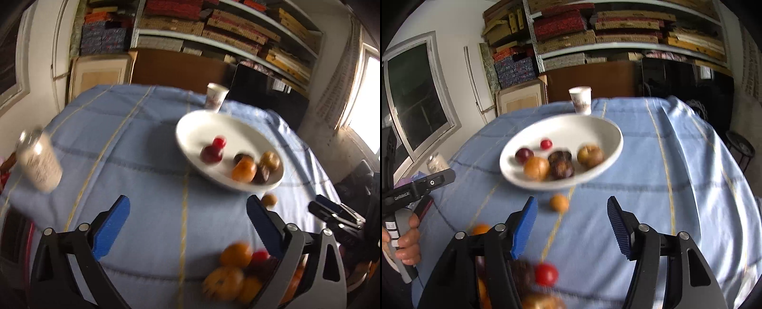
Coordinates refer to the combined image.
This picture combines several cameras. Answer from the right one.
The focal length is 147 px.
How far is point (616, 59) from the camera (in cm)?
101.1
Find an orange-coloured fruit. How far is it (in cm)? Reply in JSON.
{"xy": [536, 168], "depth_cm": 22.1}
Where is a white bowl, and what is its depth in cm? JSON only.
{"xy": [610, 140], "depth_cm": 29.5}
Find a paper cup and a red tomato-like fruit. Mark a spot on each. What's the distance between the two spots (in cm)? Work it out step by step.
Paper cup: pixel (580, 99), depth ≈ 43.5 cm
Red tomato-like fruit: pixel (546, 274), depth ≈ 11.7 cm
Offset across the image ≈ 31.9 cm
Depth offset = 43.5 − 11.7 = 31.8 cm
Straight-line distance = √(offset across the image² + depth offset²) = √(31.9² + 31.8²) = 45.0 cm
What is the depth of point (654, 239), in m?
0.06
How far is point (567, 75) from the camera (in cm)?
115.1
